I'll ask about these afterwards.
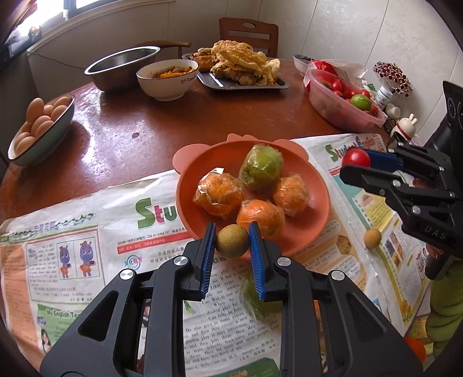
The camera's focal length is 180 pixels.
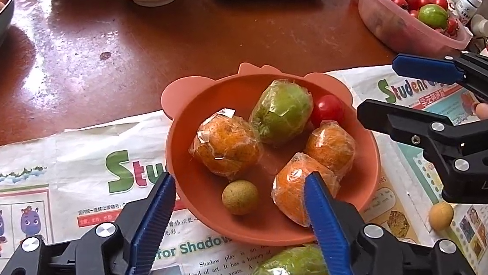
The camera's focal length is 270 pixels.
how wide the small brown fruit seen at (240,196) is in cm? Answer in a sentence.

The width across the small brown fruit seen at (240,196) works out to 2.3 cm.

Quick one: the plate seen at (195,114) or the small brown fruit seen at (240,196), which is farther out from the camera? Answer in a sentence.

Between the small brown fruit seen at (240,196) and the plate seen at (195,114), the object deeper in the scene is the plate.

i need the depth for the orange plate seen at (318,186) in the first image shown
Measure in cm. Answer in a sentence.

The scene depth at the orange plate seen at (318,186) in the first image shown is 18.5 cm.

